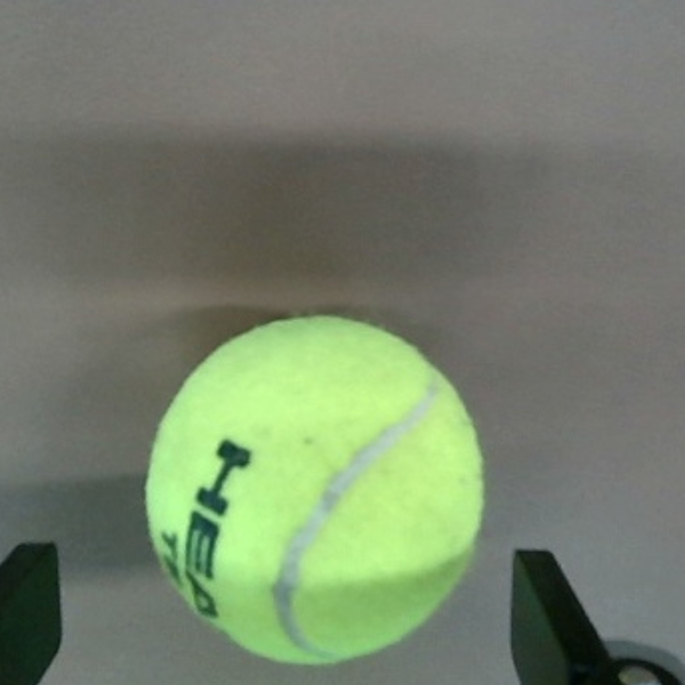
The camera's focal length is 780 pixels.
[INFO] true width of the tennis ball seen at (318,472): 0.060 m
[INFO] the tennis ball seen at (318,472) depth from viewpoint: 0.126 m
